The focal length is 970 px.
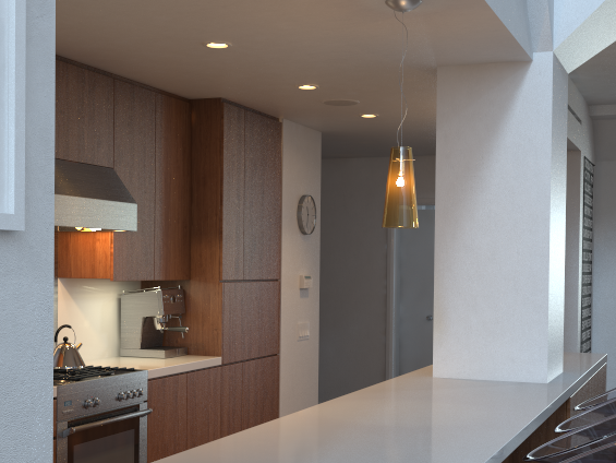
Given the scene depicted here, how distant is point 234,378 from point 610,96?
4550 mm

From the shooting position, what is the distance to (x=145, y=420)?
5270 millimetres

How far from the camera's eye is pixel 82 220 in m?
4.88

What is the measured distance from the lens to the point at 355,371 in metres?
9.39

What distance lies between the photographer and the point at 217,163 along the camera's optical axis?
6174 millimetres

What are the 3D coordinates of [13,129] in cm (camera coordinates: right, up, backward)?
(-37, 13, -122)

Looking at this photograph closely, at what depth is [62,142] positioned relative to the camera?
500 cm

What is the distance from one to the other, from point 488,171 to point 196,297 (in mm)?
2150

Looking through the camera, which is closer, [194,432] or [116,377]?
[116,377]

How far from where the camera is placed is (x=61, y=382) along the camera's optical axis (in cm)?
493

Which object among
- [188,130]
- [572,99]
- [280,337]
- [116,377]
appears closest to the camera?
[116,377]

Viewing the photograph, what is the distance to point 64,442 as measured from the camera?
4.60 meters

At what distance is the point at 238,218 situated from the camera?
20.8 ft

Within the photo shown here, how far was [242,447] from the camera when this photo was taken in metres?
3.07

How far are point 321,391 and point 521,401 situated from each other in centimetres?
544

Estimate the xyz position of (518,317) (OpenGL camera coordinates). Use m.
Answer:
(1.08, -0.44, -4.94)

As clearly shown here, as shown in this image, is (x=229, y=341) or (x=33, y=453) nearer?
(x=33, y=453)

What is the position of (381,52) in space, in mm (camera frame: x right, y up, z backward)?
(363, 880, -4845)

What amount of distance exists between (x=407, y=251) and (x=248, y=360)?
3.90 meters

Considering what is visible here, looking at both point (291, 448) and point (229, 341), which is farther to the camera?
point (229, 341)

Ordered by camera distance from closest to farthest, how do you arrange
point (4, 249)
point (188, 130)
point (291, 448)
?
point (4, 249) → point (291, 448) → point (188, 130)

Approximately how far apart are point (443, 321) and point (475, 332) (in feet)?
0.60

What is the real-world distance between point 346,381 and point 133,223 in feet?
15.0
